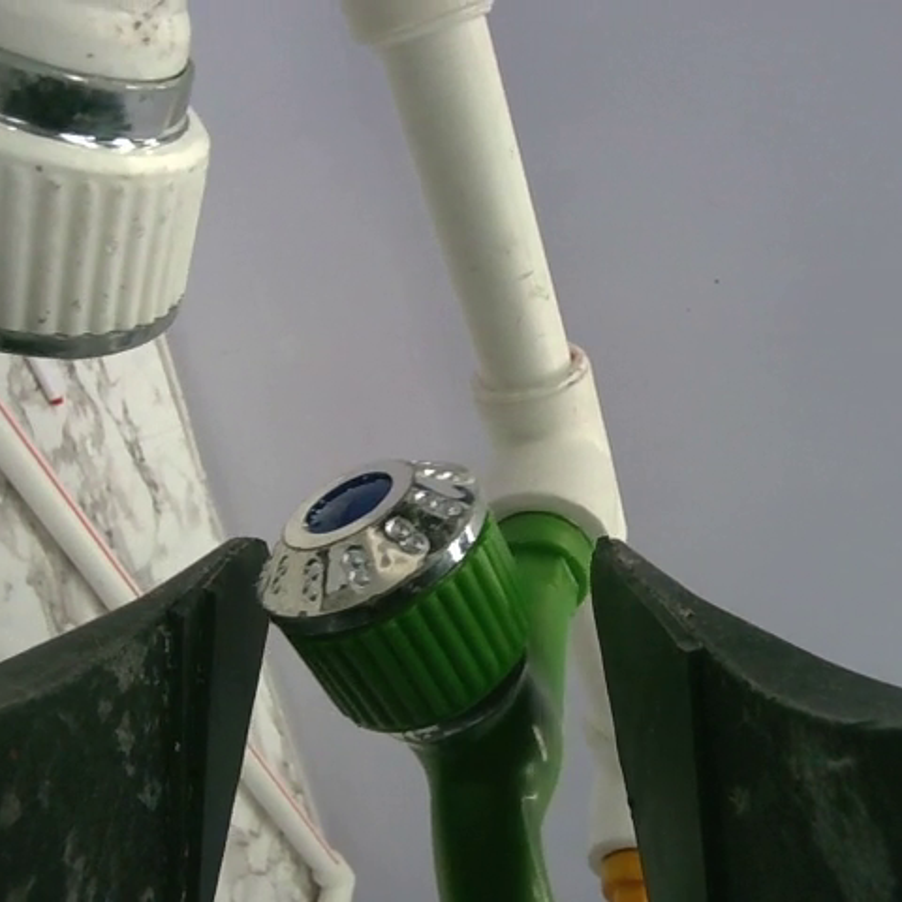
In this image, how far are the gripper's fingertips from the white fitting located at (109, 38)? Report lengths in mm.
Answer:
103 millimetres.
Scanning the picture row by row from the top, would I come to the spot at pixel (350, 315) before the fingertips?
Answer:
Yes.
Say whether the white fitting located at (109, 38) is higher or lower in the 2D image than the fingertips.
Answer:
Higher.
